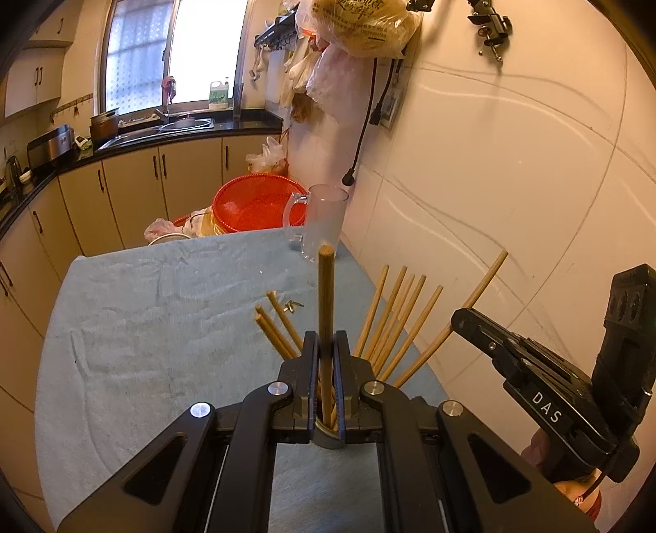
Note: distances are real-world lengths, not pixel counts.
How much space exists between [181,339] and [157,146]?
48.40 inches

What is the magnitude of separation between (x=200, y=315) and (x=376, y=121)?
0.586 metres

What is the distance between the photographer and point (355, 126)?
1.950 feet

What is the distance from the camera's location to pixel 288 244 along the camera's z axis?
1.867 ft

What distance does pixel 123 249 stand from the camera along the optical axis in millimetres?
1271

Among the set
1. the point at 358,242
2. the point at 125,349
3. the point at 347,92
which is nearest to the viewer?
the point at 125,349

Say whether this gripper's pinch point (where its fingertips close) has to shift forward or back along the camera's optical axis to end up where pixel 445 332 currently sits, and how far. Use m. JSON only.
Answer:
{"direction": "forward", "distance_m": 0.039}

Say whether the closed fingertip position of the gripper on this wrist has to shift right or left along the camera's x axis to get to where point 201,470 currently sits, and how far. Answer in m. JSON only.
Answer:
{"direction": "left", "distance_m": 0.033}

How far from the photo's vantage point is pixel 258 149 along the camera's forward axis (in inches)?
50.51

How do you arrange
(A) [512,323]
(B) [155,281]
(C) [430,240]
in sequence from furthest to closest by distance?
1. (C) [430,240]
2. (B) [155,281]
3. (A) [512,323]

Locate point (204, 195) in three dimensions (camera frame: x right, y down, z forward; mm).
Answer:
(-723, -464, 1335)

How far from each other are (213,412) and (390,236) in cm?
60.2

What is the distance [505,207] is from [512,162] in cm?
7.7

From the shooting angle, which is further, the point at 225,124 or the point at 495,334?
the point at 225,124

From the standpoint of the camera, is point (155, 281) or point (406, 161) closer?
point (155, 281)

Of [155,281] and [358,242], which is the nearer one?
[155,281]

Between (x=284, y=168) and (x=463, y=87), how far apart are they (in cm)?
104.5

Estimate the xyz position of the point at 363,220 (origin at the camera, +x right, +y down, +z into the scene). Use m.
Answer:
(0.111, -0.152, 0.712)

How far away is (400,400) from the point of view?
2.81 inches

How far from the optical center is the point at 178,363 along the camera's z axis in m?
0.312

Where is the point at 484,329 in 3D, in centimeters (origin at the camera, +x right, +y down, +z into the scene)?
(10.5, 3.7, 14.0)

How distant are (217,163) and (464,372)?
146.7 cm

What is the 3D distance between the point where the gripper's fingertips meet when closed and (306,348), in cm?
2.6

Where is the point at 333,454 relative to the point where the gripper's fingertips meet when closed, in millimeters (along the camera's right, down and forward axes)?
(10, 199, 132)

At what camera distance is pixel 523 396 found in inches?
3.21

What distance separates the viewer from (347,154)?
2.375 ft

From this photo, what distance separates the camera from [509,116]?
0.856ft
